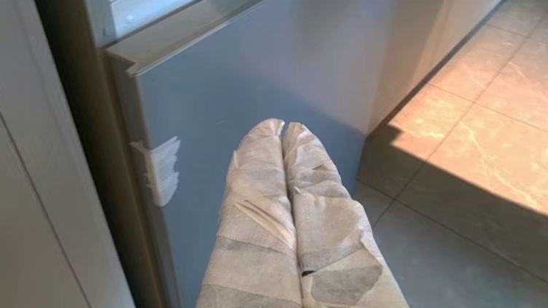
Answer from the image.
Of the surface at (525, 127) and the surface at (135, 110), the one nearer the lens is the surface at (135, 110).
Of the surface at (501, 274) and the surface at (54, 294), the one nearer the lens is the surface at (54, 294).
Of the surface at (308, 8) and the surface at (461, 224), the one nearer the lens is the surface at (308, 8).
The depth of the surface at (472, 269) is 1.2 m.
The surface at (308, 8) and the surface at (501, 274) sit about 0.9 m from each other.
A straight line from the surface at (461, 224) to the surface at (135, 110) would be 1.1 m long.
